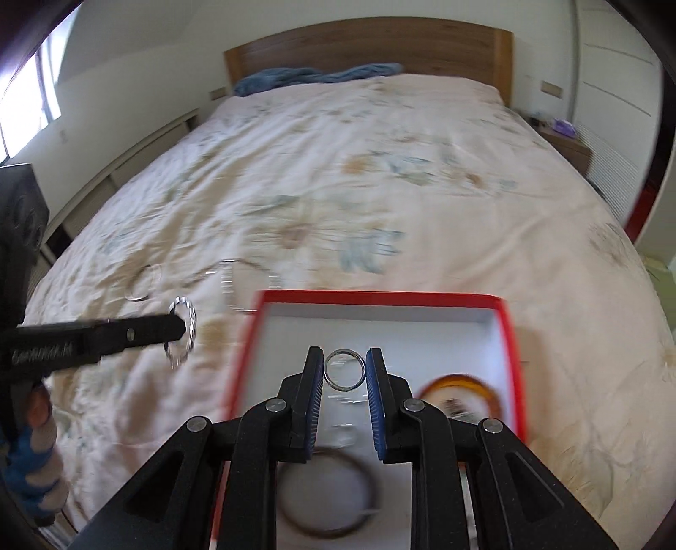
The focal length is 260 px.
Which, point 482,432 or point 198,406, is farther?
point 198,406

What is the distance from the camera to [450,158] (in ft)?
1.393

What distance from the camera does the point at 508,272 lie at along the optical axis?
235mm

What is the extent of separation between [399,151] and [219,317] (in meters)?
0.439

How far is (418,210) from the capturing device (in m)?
0.314

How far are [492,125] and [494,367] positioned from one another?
31.93 inches

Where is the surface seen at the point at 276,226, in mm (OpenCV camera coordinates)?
(-92, -83, 335)

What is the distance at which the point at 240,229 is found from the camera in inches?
13.15

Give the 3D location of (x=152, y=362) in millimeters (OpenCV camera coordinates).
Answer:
(-219, 85, 229)

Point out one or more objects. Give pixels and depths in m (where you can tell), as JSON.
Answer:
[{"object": "amber bangle", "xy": [459, 387]}, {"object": "plain silver ring", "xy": [344, 369]}, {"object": "dark bangle", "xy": [325, 491]}, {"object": "red box", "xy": [505, 339], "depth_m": 0.176}, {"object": "thin silver bangle", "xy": [142, 284]}, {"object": "soft floral bedspread", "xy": [359, 169], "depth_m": 0.414}]

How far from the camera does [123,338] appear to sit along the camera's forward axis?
3.80 inches

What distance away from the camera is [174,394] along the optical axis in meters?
0.209

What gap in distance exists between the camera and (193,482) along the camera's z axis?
0.043m

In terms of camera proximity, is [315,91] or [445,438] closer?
[445,438]

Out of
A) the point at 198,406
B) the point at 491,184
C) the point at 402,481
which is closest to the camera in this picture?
the point at 402,481

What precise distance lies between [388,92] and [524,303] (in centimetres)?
105.7

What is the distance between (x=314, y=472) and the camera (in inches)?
6.09

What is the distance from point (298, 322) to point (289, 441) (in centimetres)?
16.9
